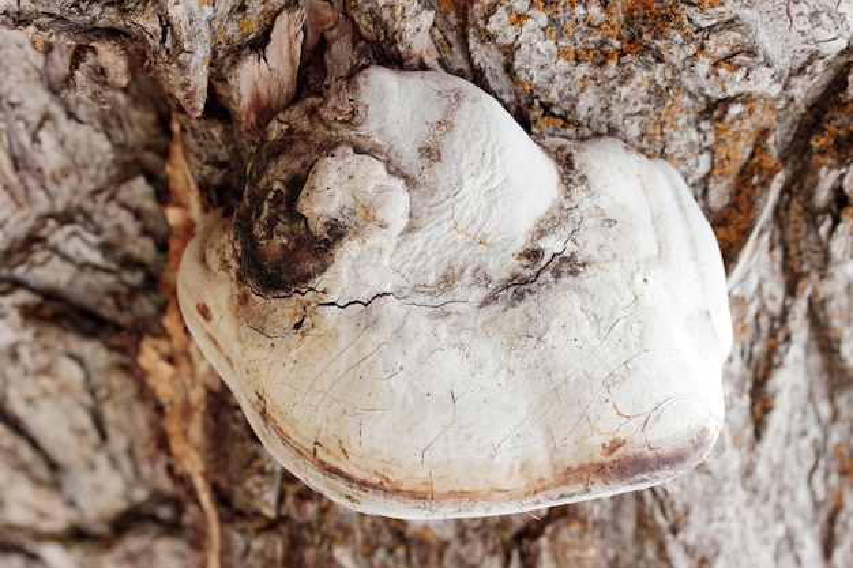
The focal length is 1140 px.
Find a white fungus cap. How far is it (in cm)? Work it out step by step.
Location: (461, 305)
Edge pixels: (191, 244), (718, 367)
Span in the image = sqrt((718 - 191)^2 + (367 - 244)^2) = 541 px
Real span ≈ 15.0 cm
Distance from the camera = focal length * real span / span in the image = 1140 * 15.0 / 541 = 31.6 cm
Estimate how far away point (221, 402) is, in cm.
44.3
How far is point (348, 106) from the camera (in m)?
0.319
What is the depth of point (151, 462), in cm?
46.8
